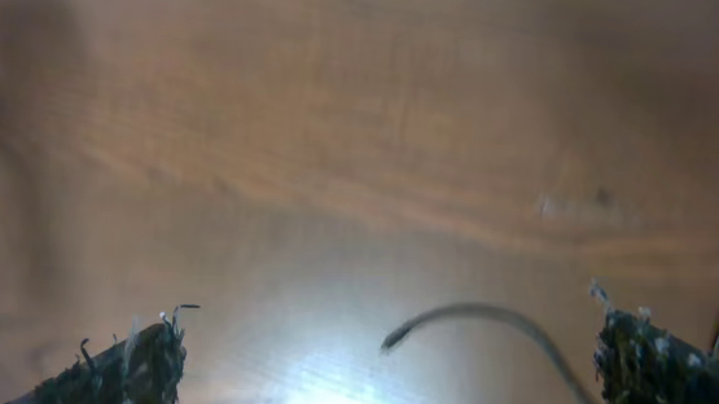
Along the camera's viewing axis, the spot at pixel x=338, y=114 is 16.0 in out.
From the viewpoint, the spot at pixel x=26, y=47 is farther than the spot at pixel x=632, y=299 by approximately 7.4 in.
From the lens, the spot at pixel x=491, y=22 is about 14.9 in away.
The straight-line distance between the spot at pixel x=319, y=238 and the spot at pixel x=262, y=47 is 8.1 in.
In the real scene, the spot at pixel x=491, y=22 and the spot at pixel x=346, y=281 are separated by 10.7 in, point to point.
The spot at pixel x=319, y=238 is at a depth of 15.6 in.
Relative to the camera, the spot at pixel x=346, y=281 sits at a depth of 15.2 in.
